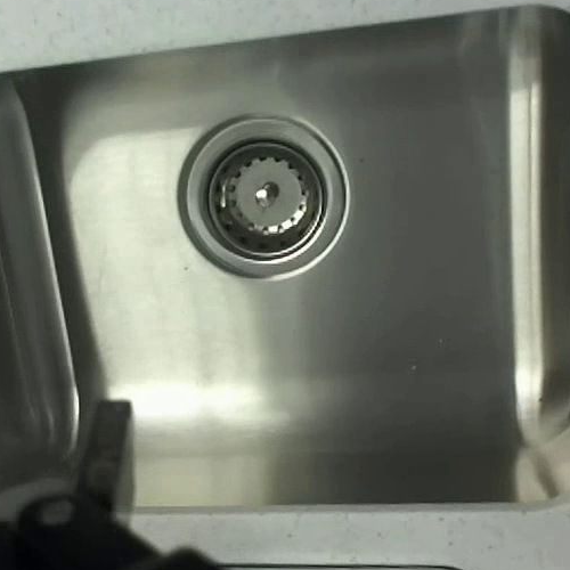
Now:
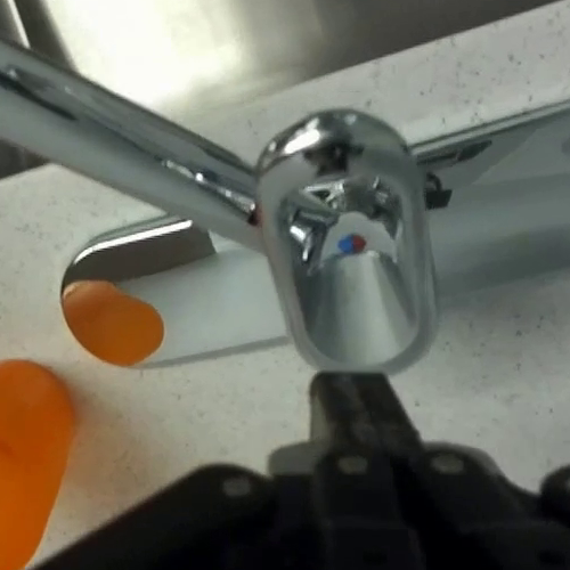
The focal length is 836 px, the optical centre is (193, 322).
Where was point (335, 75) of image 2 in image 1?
[274, 513]
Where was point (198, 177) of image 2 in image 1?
out of view
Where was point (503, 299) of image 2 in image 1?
out of view
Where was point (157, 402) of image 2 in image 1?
out of view
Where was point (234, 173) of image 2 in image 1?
out of view
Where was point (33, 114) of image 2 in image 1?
out of view
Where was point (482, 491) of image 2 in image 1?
on the gripper
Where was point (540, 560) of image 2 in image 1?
on the gripper
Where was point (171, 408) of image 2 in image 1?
out of view
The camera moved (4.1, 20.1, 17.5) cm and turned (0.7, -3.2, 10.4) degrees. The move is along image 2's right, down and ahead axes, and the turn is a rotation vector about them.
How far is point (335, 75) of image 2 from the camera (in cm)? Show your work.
Same point in image 1: (274, 513)
Lens distortion: small
With the camera's turn undone = (274, 513) rotated by (-0.7, 3.2, -10.4) degrees = (356, 503)
Disparity in y = 503 - 75 = 428 px
Pixels from centre = 503 - 322 = 181 px
Depth = (focal length × move down - pixels from centre × move ahead) / disparity = (836 × 20.1 - 181 × 17.5) / 428 = (16803.6 - 3167.5) / 428 = 13636.1 / 428 = 31.9 cm
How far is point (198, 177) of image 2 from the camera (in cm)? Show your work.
Same point in image 1: out of view, so can't triangulate
Depth ≈ 25.5 cm
